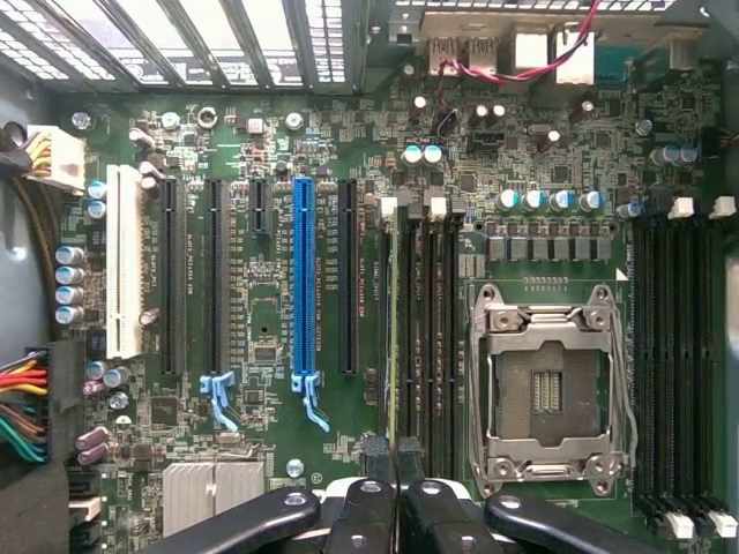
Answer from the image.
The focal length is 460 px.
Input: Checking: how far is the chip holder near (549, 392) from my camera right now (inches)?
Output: 8.6 inches.
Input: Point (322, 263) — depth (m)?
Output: 0.217 meters.
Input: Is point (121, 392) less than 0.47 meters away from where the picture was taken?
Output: Yep.
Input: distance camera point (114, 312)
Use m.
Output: 0.199 meters.
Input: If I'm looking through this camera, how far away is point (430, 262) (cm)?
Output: 21.6 centimeters.
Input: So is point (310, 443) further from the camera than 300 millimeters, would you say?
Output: Nope.
